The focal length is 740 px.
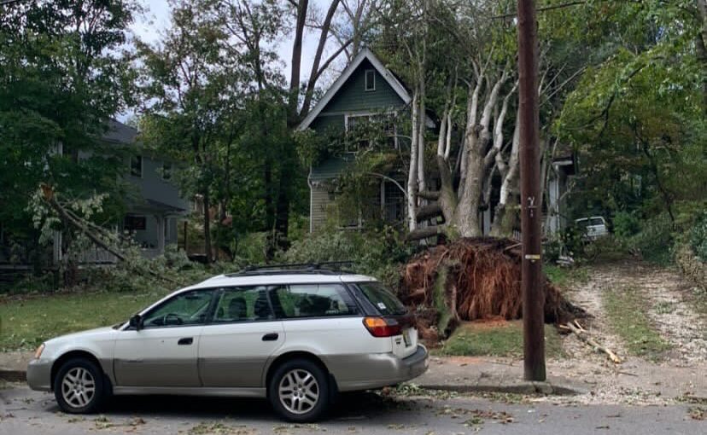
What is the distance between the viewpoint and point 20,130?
70.6 ft

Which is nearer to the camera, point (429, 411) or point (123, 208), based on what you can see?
point (429, 411)

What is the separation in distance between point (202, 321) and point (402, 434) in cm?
257

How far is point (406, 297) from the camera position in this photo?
46.8 feet

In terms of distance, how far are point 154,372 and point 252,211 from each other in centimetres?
2655

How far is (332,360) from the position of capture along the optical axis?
300 inches

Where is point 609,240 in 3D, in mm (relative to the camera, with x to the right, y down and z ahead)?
(9205, 845, 26625)

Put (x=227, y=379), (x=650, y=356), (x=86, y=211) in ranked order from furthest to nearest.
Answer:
(x=86, y=211)
(x=650, y=356)
(x=227, y=379)

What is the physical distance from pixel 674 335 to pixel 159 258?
11.0 metres

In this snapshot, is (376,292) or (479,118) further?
(479,118)

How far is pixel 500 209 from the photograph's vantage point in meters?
18.8

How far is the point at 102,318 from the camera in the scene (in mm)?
15922

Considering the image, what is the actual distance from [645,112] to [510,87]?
4961 millimetres

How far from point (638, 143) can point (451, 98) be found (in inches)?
371

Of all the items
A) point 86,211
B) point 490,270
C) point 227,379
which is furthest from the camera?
point 86,211

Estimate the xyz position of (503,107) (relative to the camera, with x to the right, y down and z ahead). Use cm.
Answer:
(427, -315, 2106)

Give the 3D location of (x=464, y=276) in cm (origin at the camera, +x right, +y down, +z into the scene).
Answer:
(209, 112, 1395)

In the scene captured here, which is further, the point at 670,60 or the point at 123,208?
the point at 123,208

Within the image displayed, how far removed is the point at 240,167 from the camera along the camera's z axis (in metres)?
31.1

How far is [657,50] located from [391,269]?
7.07m

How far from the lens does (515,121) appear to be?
892 inches

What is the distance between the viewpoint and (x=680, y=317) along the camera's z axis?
1402cm

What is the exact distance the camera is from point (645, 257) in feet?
82.2
